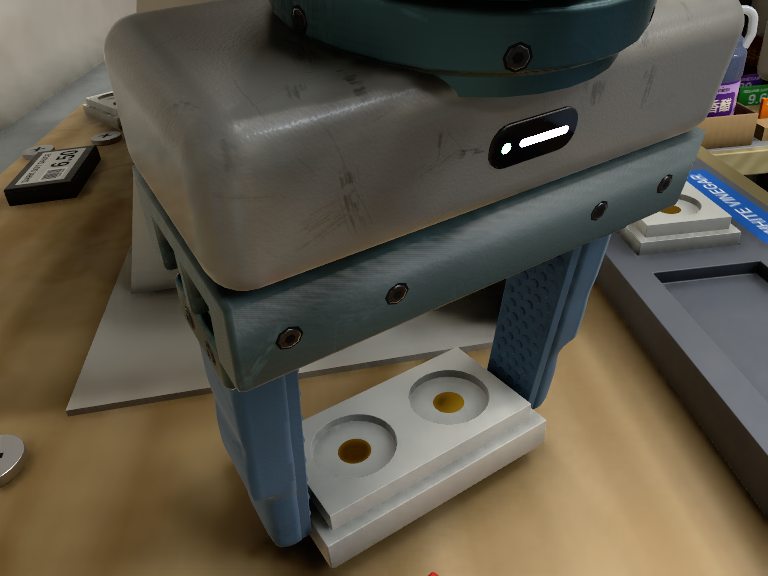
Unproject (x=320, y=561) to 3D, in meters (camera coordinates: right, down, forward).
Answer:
(-0.018, 0.078, 0.181)

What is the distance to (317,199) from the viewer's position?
8.7 centimetres

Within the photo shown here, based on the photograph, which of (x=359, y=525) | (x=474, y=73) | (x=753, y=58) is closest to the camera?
(x=474, y=73)

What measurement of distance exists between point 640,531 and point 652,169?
0.11 m

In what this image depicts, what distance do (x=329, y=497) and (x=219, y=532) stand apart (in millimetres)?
44

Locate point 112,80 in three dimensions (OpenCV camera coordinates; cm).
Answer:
(-4.3, -3.3, 10.1)

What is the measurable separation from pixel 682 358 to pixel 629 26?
157 mm

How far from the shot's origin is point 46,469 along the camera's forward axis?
220 millimetres

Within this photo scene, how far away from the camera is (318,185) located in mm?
86

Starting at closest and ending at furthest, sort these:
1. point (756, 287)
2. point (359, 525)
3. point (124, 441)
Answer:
1. point (359, 525)
2. point (124, 441)
3. point (756, 287)

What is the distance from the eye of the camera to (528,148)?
0.345ft

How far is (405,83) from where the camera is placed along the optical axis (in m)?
0.09

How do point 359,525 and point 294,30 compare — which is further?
point 359,525

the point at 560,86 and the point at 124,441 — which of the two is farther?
the point at 124,441

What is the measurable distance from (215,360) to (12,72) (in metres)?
0.71

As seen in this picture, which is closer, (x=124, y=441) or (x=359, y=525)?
(x=359, y=525)

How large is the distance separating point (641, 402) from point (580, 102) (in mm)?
151

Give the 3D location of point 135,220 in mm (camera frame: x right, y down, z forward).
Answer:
(-115, -31, 293)

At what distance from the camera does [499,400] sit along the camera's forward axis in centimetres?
19.9

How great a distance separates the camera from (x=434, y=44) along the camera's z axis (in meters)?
0.08

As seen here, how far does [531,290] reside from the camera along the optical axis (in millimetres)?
183

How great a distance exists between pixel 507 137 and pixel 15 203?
426mm

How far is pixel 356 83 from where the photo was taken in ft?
0.28
